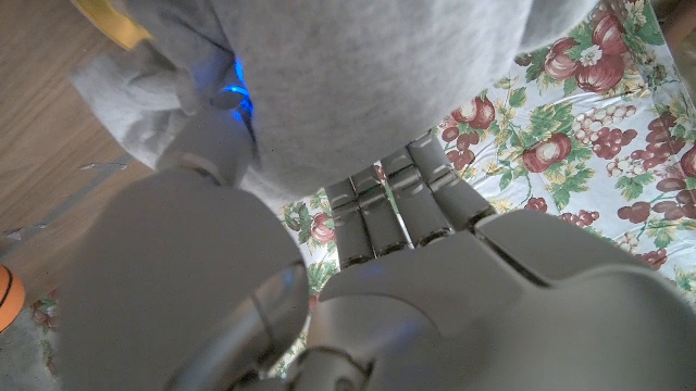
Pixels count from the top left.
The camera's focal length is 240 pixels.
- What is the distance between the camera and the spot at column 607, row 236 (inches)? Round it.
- It's 21 inches away.
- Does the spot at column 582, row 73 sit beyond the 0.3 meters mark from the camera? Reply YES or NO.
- YES
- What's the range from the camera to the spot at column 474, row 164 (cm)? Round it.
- Approximately 53 centimeters.
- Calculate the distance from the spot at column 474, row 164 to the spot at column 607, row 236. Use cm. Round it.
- It comes to 33 centimeters.
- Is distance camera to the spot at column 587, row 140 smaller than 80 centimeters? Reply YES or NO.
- YES
